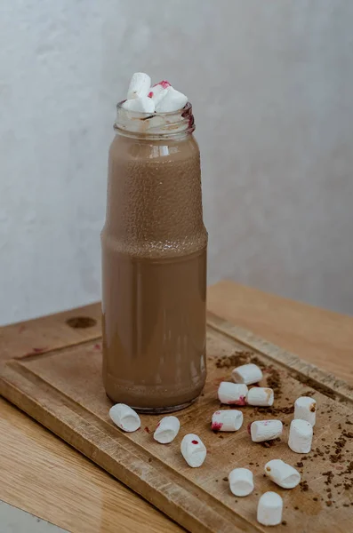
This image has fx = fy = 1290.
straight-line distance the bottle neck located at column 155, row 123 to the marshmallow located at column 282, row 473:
0.22 m
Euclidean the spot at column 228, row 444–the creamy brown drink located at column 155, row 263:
0.12 m
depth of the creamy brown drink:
0.80 m
